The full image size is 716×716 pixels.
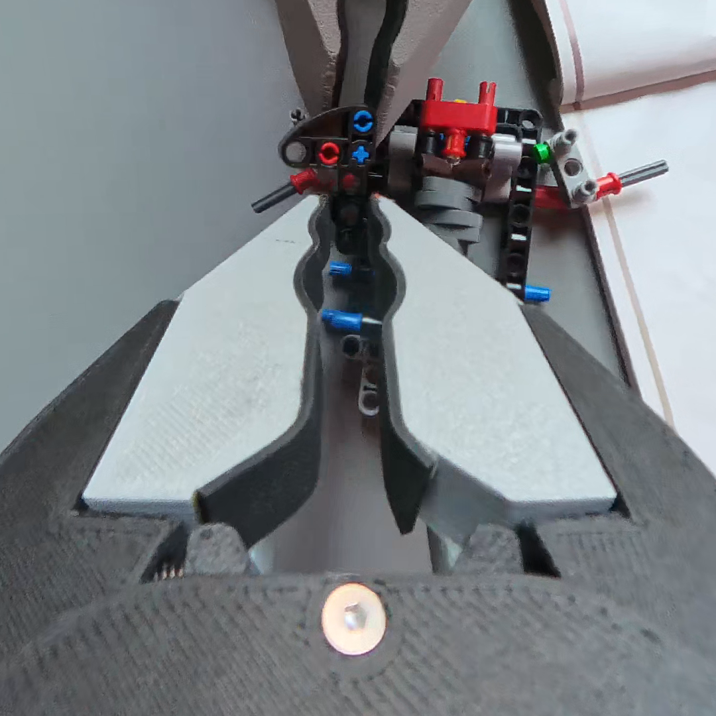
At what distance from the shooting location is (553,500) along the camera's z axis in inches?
2.73

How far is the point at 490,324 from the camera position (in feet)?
0.303

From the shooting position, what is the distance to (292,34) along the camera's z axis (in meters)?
0.117

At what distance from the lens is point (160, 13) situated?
7.28 inches

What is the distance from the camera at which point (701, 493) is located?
7.0cm

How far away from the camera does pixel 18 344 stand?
19.7 cm

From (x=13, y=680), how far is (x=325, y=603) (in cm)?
2.7

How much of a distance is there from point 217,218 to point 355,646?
15.8cm

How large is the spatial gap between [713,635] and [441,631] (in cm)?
2.8

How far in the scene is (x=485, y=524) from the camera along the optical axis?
0.232 ft

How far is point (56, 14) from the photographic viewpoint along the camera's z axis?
0.622ft

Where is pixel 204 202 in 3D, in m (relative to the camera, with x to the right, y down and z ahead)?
(-0.056, -0.058, 0.187)

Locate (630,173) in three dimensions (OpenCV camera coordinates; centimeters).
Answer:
(8.4, -5.8, 15.7)

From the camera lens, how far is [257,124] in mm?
183

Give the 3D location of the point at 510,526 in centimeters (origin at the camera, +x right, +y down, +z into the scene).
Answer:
(1.8, 1.9, 6.8)
